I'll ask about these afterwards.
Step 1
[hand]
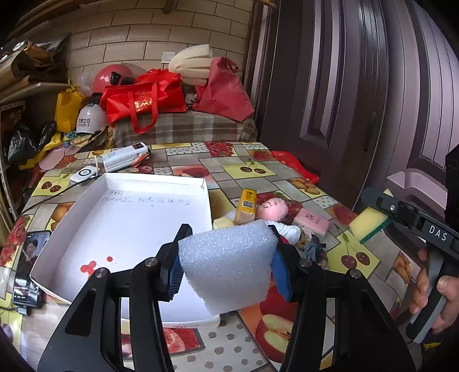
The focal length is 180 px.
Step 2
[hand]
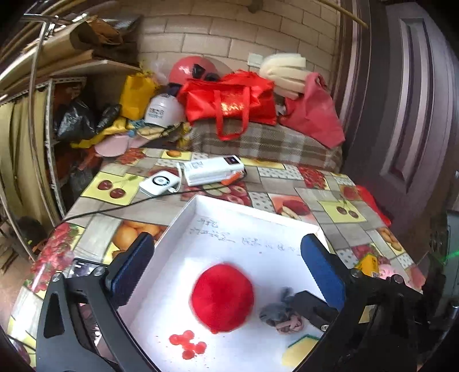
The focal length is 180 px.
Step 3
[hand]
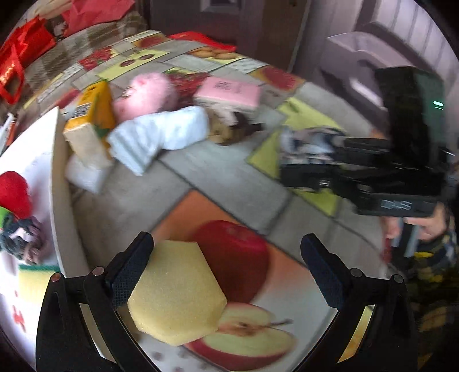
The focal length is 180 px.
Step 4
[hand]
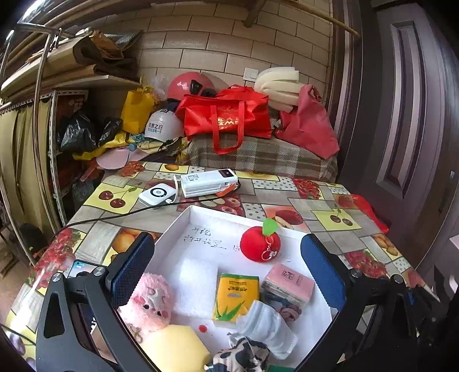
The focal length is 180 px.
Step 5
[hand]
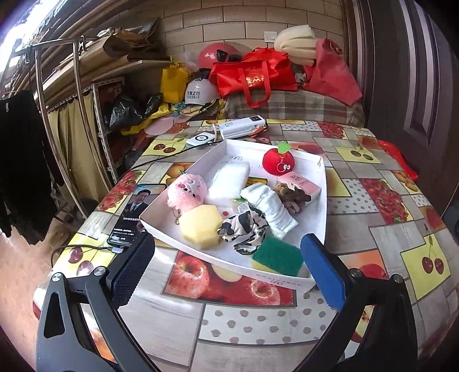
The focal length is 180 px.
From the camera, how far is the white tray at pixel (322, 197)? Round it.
about 27 cm
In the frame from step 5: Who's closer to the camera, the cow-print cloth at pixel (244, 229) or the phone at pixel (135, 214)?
the cow-print cloth
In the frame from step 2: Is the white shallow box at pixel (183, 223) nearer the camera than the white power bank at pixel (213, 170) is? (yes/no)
yes
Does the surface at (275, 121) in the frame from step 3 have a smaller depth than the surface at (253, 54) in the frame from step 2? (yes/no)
yes
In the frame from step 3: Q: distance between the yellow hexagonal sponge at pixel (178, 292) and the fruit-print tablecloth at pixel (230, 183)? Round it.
about 10 cm
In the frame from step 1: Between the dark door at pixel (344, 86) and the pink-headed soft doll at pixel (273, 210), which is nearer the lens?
the pink-headed soft doll
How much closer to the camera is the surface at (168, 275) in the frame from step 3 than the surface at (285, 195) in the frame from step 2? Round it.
37 cm
